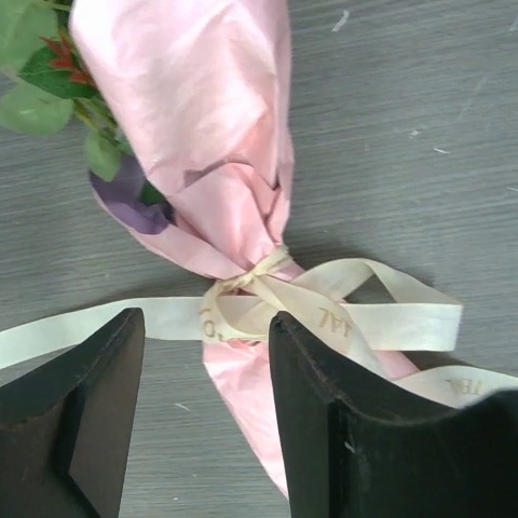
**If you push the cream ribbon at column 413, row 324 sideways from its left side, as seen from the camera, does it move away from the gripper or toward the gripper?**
away from the gripper

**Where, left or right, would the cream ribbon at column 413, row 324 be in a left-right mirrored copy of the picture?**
left

